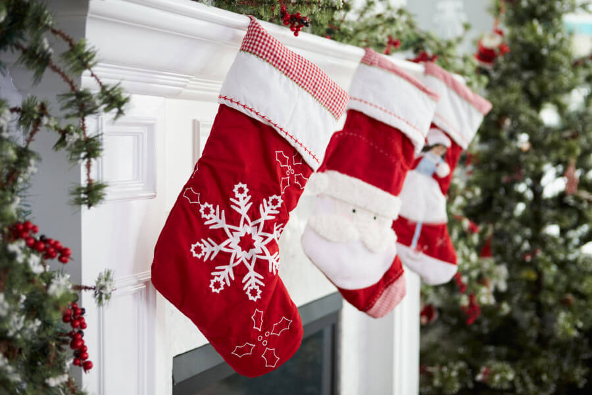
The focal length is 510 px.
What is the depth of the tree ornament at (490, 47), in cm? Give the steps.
Endpoints: (474, 57), (504, 34)
Physical size ≈ 18.8 cm
Size in pixels = √((504 − 474)² + (57 − 34)²) = 38 px
Distance = focal length × physical size ÷ size in pixels = 510 × 18.8 ÷ 38 = 252.3 cm
